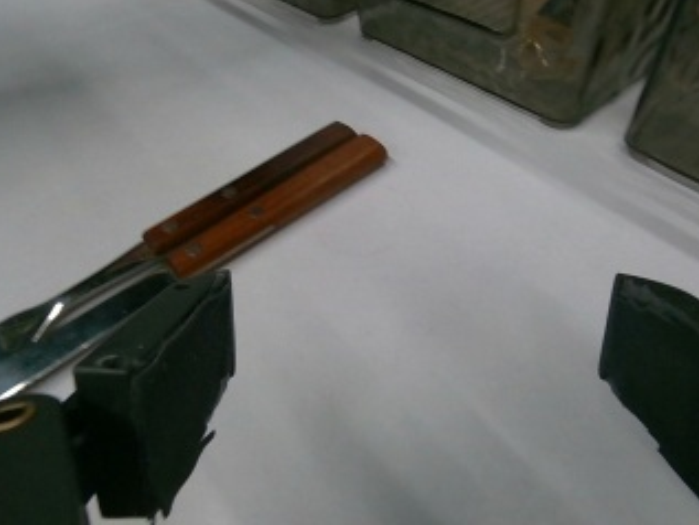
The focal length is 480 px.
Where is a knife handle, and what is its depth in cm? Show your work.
Position in the image: (334, 173)
Edge pixels: (175, 271), (379, 143)
Span in the image = sqrt((379 - 175)^2 + (271 - 143)^2) = 241 px
Actual span: about 9.5 cm
Depth = focal length * actual span / span in the image = 480 * 9.5 / 241 = 18.9 cm
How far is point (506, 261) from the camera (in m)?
0.17
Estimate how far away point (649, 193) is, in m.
0.18
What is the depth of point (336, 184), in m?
0.19
